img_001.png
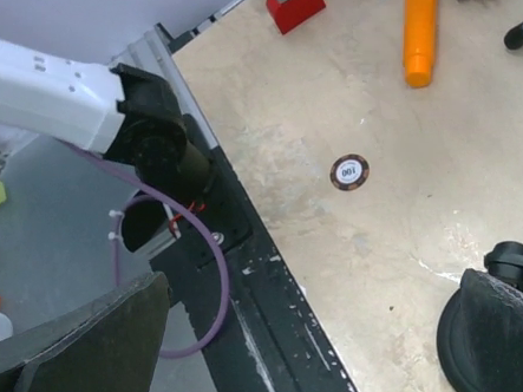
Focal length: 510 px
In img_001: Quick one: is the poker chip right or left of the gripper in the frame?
right
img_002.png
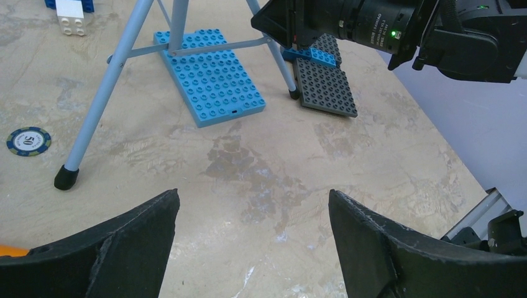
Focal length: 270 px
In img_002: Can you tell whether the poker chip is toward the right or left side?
left
